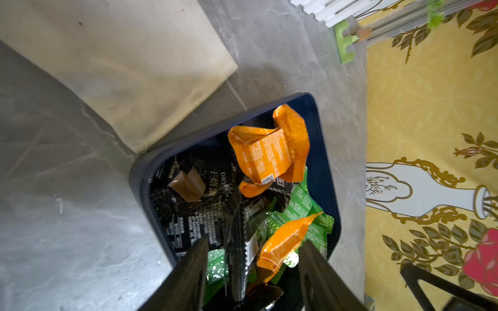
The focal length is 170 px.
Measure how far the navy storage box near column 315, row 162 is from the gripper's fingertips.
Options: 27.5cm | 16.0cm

16.0cm

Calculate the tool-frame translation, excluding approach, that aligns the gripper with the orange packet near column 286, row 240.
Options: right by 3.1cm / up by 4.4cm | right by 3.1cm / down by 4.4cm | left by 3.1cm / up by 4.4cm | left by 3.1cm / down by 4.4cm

right by 3.1cm / down by 4.4cm

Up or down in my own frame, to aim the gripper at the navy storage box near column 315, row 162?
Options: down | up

down

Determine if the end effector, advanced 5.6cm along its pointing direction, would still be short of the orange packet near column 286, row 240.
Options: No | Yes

No

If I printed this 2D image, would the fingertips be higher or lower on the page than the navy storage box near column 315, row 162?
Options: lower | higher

lower

